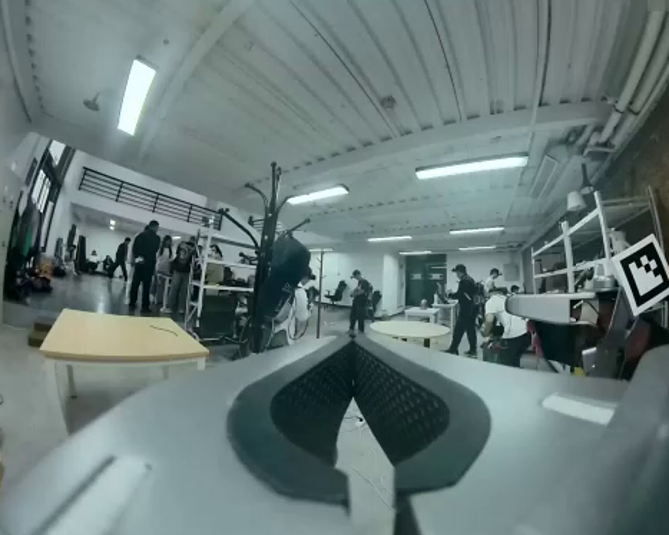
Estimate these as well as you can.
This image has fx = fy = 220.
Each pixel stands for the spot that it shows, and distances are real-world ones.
Q: distance between point [172, 141] and point [440, 273]? Tell me briefly. approx 5.65m
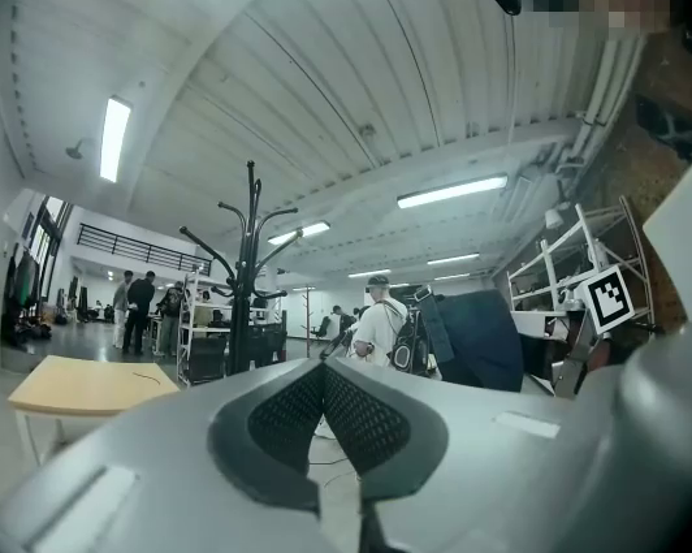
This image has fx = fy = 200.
Q: distance between point [311, 133] and point [347, 263]? Tell me briefly. approx 3.35m
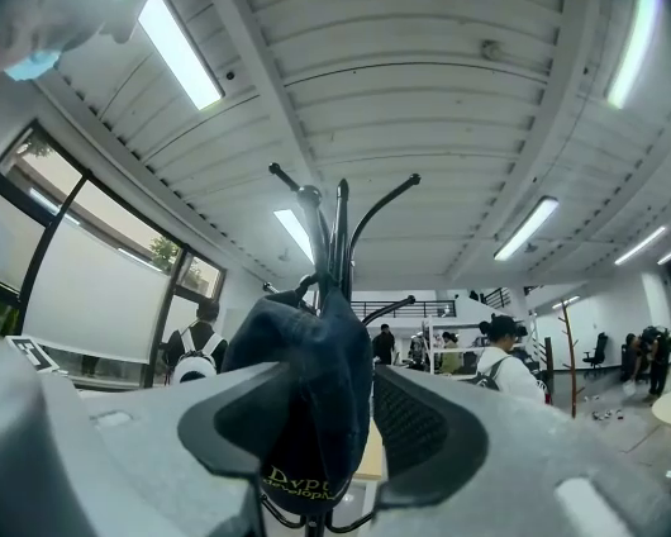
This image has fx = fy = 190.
Q: distance between point [251, 262] and point [394, 251]? Tell me briefly. approx 2.48m
